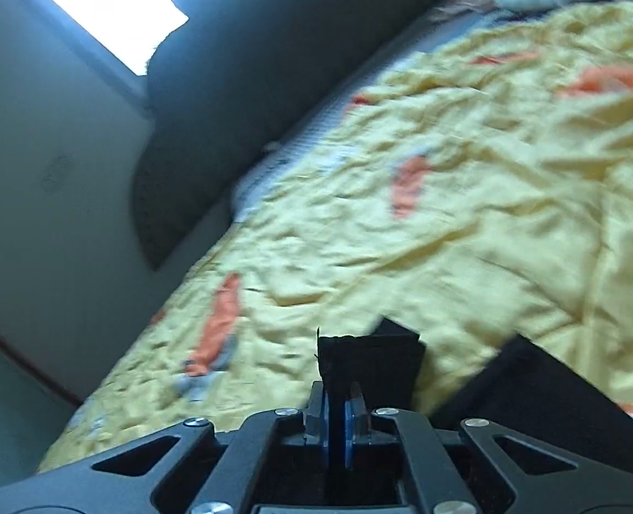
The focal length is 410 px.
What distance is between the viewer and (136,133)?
128.7 cm

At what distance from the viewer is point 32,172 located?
4.043 ft

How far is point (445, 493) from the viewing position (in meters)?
0.06

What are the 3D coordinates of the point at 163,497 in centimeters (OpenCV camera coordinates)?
(-2.7, 4.0, 5.8)

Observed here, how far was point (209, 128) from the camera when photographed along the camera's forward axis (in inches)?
52.10

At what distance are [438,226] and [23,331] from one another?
1.70 metres

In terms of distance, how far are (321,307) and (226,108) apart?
1160 millimetres

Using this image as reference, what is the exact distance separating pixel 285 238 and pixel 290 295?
13.2 cm

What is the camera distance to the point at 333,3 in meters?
1.25

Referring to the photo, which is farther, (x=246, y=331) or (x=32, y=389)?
(x=32, y=389)

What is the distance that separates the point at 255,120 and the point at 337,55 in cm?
36.5

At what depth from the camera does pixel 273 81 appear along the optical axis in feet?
4.29

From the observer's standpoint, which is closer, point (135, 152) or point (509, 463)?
point (509, 463)

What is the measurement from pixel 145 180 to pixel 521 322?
1389mm

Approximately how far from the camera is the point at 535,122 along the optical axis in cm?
25.8

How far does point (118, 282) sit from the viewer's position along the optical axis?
1418 mm

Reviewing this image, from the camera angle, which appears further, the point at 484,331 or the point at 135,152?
the point at 135,152

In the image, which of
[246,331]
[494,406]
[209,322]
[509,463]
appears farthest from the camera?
[209,322]

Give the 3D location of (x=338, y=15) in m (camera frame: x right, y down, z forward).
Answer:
(0.063, -0.851, 1.263)

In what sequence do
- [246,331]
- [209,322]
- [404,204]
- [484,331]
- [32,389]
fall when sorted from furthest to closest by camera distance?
[32,389]
[209,322]
[246,331]
[404,204]
[484,331]

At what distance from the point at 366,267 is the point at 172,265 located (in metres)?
1.26

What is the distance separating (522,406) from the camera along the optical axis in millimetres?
140

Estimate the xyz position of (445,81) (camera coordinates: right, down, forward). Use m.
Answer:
(0.163, -0.233, 0.485)
